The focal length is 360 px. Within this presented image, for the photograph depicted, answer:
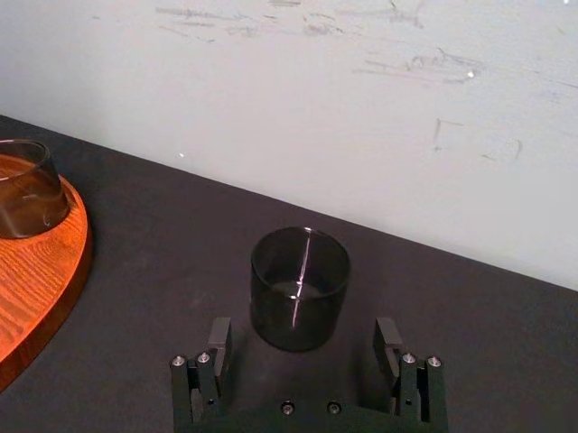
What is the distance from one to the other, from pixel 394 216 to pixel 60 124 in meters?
0.44

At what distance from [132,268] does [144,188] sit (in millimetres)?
124

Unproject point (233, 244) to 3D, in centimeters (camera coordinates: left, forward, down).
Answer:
(5.4, 33.4, 2.1)

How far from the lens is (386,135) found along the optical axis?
325mm

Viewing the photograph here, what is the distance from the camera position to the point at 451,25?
262 millimetres

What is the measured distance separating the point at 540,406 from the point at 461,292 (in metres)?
0.10

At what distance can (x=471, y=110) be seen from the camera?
289mm

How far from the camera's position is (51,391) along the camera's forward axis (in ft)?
0.70

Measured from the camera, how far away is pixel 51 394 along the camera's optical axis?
211 millimetres

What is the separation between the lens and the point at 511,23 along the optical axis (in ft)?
0.81

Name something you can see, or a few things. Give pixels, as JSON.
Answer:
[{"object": "glass", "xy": [300, 298]}]

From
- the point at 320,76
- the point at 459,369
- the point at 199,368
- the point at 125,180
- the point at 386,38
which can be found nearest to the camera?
the point at 199,368

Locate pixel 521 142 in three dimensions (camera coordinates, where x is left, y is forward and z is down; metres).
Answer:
(-0.189, 0.289, -0.065)

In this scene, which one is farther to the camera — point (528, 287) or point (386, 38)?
point (528, 287)

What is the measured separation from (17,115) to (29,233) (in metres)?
0.29

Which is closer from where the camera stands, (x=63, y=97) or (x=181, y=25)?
(x=181, y=25)

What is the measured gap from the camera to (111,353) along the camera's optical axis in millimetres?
237

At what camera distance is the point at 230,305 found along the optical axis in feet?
0.91
